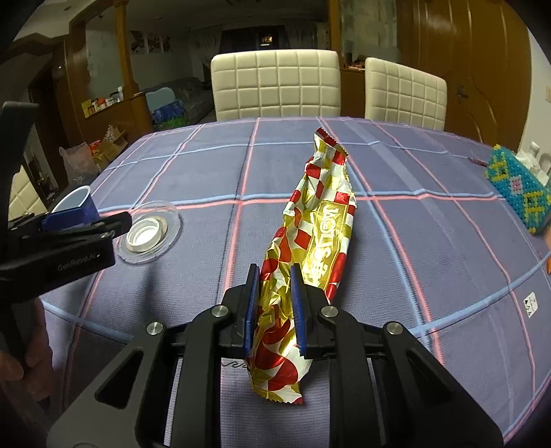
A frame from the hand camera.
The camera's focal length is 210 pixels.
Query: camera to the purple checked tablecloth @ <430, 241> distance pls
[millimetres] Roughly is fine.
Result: Approx. 182 mm
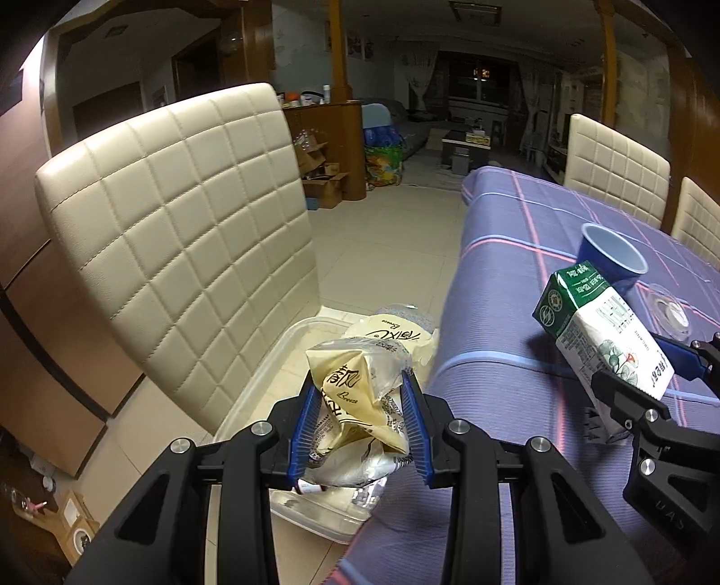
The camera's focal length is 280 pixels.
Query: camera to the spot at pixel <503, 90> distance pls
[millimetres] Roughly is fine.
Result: Approx. 3656 mm
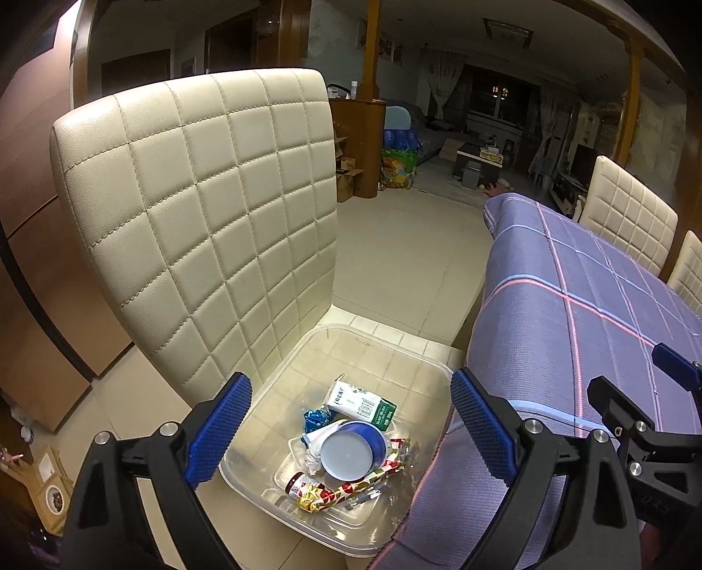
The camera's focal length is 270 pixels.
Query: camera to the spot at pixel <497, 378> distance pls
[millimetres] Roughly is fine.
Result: Approx. 186 mm
